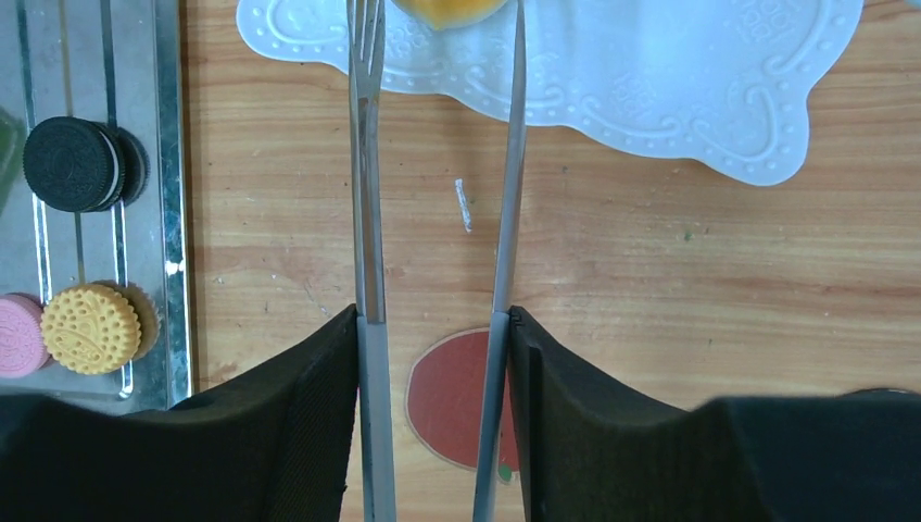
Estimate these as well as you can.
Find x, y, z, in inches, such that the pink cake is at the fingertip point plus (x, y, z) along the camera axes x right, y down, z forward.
(-8.9, 1.2, 3.9)
